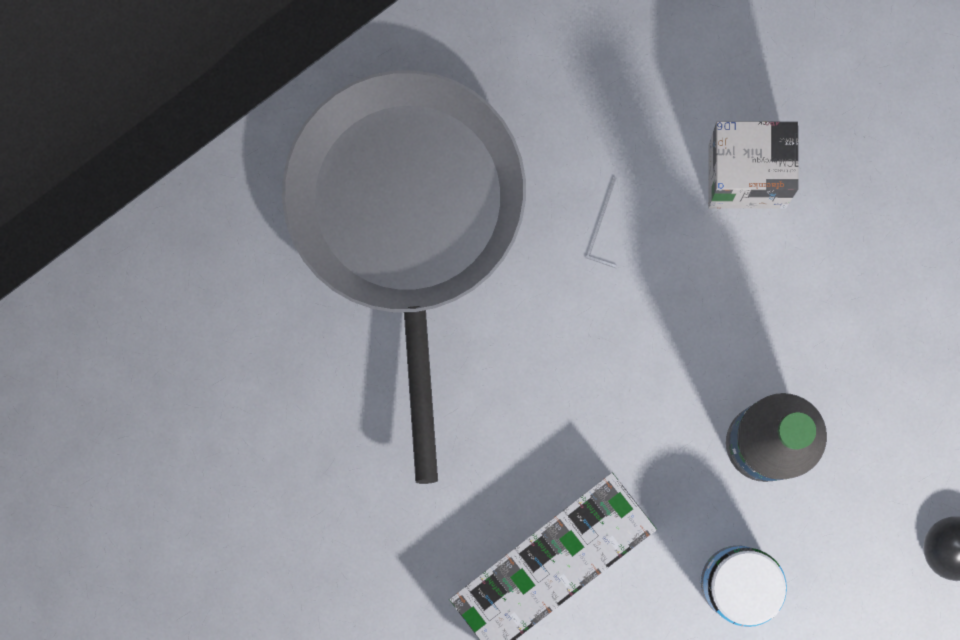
**Camera distance of the box at <753, 165>?
A. 0.84 metres
B. 0.38 metres
C. 1.82 metres**
C

**Give the depth of the bottle at <776, 438> relative to the camera.
A. 0.16 metres
B. 1.65 metres
C. 0.76 metres
D. 0.35 metres**
B

**distance from camera to the pan at <405, 207>?
A. 1.95 metres
B. 1.18 metres**
A

**Guess how far the hex key at <598, 226> is from the lens.
A. 1.94 metres
B. 1.12 metres
C. 0.65 metres**
A

